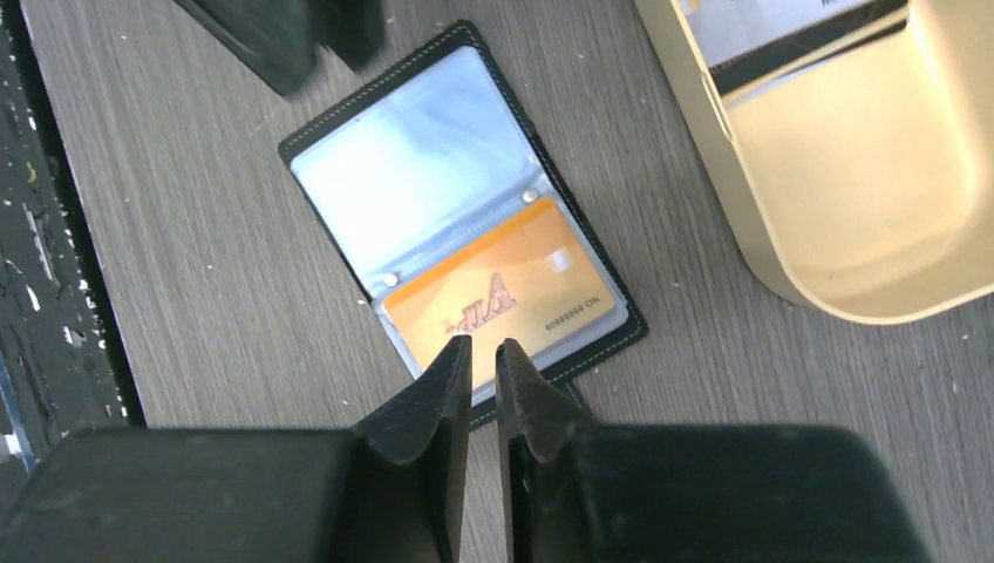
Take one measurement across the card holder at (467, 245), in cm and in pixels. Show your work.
True size ≈ 10.1 cm
Opposite edges: (361, 290), (558, 174)
Apparent size = √((558 − 361)² + (290 − 174)²) = 229 px
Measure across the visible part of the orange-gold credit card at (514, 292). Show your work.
True size ≈ 8.5 cm
Opposite edges: (414, 356), (583, 249)
Apparent size = √((583 − 414)² + (356 − 249)²) = 200 px
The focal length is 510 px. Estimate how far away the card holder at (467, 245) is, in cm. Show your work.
Depth = focal length × true size / apparent size = 510 × 10.1 / 229 = 22.5 cm
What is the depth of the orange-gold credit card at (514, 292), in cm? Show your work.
Depth = focal length × true size / apparent size = 510 × 8.5 / 200 = 21.7 cm
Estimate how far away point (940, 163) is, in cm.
19.9
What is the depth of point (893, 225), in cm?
20.3
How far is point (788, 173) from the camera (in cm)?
20.6
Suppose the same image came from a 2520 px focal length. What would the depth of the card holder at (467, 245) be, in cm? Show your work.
Depth = focal length × true size / apparent size = 2520 × 10.1 / 229 = 111.1 cm
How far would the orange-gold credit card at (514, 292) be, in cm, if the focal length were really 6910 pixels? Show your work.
Depth = focal length × true size / apparent size = 6910 × 8.5 / 200 = 293.7 cm
